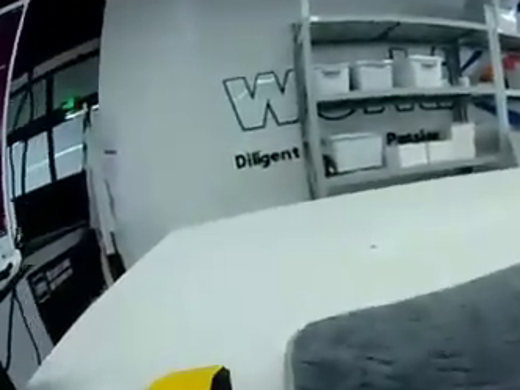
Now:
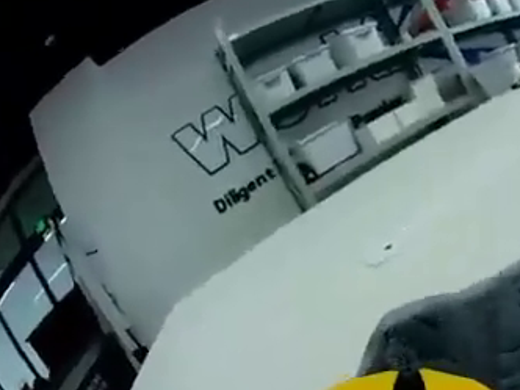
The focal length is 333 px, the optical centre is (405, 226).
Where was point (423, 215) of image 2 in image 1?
[410, 235]
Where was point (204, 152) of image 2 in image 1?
[245, 108]
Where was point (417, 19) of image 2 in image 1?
[481, 69]
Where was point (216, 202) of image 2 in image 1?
[238, 157]
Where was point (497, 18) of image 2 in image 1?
out of view
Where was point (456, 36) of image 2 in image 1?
[509, 98]
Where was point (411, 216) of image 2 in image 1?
[400, 233]
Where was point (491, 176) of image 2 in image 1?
[471, 227]
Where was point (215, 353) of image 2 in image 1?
[214, 271]
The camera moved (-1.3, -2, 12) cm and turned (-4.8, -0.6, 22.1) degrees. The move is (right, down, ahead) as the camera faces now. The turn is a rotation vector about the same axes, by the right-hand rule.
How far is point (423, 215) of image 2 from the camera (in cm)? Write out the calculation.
Same point in image 1: (410, 235)
Lens distortion: small
Without the rotation = (410, 235) rotated by (4.8, 0.6, -22.1) degrees = (411, 205)
Disparity in x = 411 − 423 = -12 px
Pixels from centre = 411 − 405 = 6 px
Depth = (focal length × move right − pixels from centre × move ahead) ÷ disparity = (333 × (-1.3) − 6 × 12) ÷ (-12) = (-432.9 − 72) ÷ (-12) = -504.9 ÷ (-12) = 42.1 cm
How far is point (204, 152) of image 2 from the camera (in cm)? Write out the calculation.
Same point in image 1: (245, 108)
Lens distortion: too large to triangulate
Depth ≈ 211.8 cm
